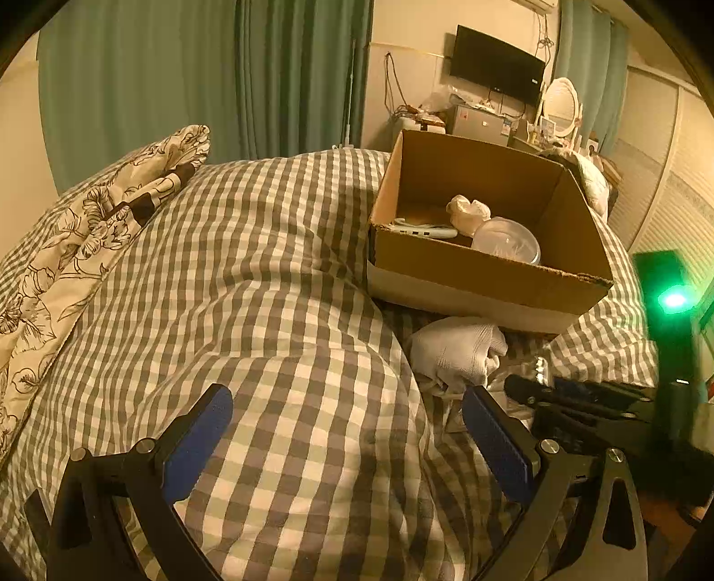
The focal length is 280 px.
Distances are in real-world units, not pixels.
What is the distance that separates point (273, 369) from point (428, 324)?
13.5 cm

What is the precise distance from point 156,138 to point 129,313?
1.104m

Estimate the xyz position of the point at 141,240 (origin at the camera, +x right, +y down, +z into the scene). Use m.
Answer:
(-0.257, -0.065, 0.256)

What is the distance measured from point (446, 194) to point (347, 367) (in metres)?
0.274

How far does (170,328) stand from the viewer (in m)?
0.217

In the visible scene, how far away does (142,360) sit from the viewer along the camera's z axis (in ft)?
0.616

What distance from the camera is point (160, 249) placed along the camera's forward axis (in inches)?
9.78

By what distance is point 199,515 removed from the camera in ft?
0.263

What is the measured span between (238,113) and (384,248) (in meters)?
2.107

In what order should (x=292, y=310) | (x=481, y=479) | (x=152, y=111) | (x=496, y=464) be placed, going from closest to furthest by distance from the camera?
(x=496, y=464)
(x=481, y=479)
(x=292, y=310)
(x=152, y=111)

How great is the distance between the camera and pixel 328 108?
1.723 metres

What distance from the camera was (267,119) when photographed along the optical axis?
1.721 metres

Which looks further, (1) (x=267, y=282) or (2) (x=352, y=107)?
(2) (x=352, y=107)

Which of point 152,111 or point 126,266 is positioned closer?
point 126,266

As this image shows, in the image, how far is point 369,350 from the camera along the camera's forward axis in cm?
20.4

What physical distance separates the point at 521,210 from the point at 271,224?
31.8cm

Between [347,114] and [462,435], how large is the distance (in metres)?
2.128

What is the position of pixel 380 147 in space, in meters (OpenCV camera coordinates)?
(0.182, -1.070, 1.882)

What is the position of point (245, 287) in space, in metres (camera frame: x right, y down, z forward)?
(-0.097, -0.004, 0.228)

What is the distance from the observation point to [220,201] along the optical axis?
0.273 metres

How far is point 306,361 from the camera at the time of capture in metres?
0.170

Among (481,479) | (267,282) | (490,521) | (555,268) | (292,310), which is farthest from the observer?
(555,268)
